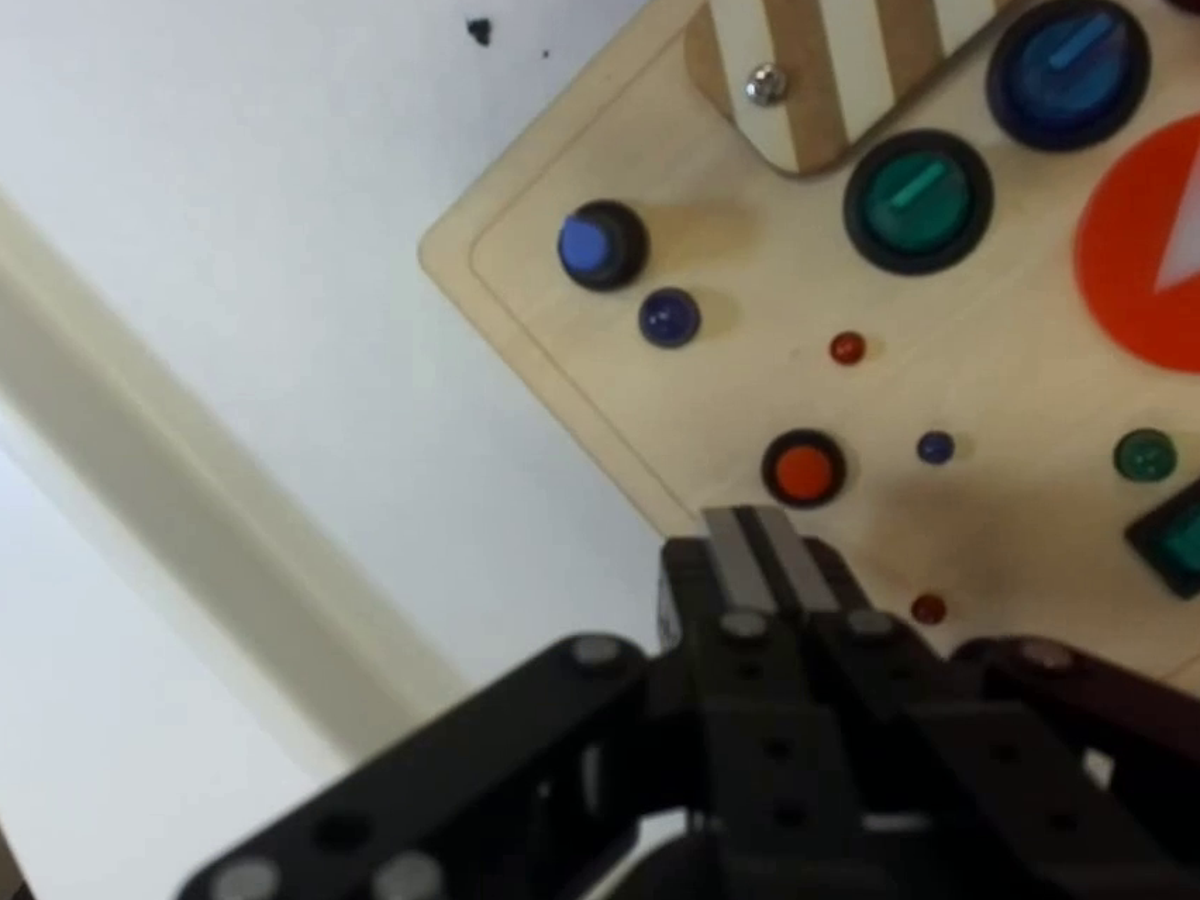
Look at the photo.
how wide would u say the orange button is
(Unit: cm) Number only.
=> 1.4
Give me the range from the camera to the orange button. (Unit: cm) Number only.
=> 18.0
